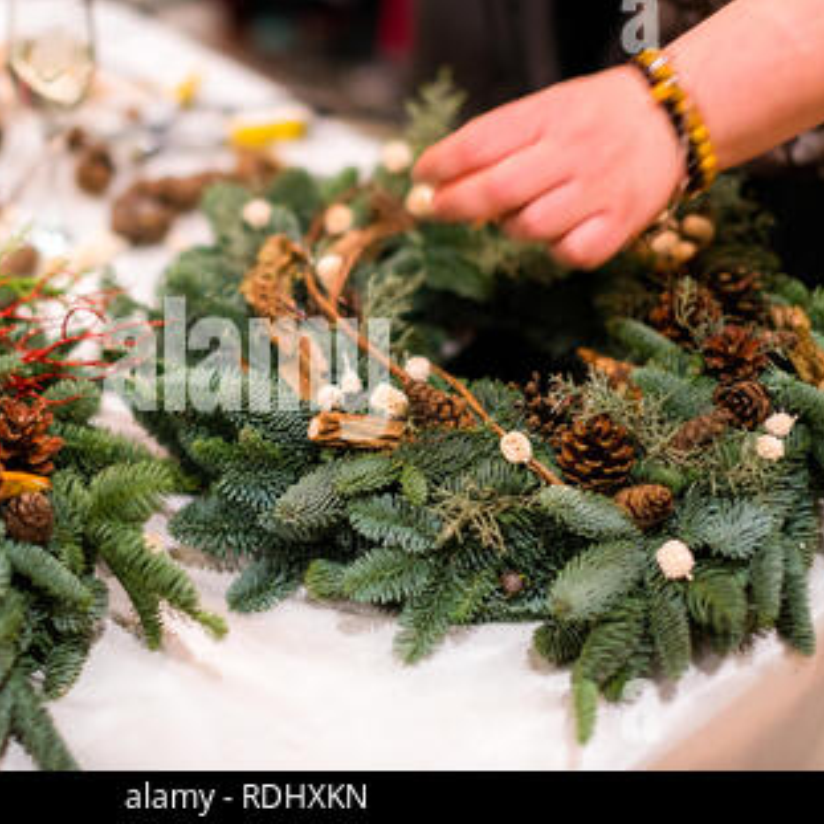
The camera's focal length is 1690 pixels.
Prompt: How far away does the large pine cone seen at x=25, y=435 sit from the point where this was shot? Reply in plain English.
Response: Looking through the camera, the large pine cone seen at x=25, y=435 is about 72.5 cm away.

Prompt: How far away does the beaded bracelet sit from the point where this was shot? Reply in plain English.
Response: Looking through the camera, the beaded bracelet is about 75.2 cm away.

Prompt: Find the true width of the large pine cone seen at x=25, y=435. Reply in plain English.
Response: The true width of the large pine cone seen at x=25, y=435 is 3.7 cm.

